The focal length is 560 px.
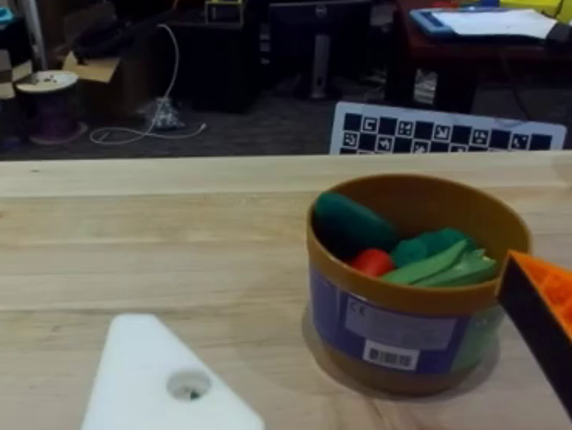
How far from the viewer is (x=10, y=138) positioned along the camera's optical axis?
3.019 meters

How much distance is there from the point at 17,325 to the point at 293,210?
276 mm

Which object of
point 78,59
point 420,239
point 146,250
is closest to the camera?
point 420,239

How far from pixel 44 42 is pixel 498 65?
2918mm

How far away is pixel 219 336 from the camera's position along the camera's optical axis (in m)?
0.413

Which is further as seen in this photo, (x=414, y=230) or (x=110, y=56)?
(x=110, y=56)

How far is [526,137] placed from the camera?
1.613 meters

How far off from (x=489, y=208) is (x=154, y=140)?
2841 millimetres

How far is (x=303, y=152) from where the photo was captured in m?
2.963

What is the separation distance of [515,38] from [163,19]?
229.1 centimetres

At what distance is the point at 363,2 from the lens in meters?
3.450

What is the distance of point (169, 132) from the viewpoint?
10.360ft

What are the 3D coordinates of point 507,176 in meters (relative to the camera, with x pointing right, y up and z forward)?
(0.243, 0.042, 0.641)

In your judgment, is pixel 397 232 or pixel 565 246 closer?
pixel 397 232

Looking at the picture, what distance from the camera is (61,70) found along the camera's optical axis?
325.0 centimetres

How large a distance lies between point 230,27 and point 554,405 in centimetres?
305.1

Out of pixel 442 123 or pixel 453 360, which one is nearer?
pixel 453 360

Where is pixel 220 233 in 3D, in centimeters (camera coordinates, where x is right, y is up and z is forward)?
(-6.2, -1.8, 53.0)

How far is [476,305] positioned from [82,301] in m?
0.296

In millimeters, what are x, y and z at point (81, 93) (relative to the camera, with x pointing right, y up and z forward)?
(-1165, 687, 3170)

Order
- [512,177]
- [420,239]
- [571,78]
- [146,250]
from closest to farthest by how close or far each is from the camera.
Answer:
[420,239] → [146,250] → [512,177] → [571,78]

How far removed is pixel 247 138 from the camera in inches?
121.44

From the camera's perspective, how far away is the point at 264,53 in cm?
361.9
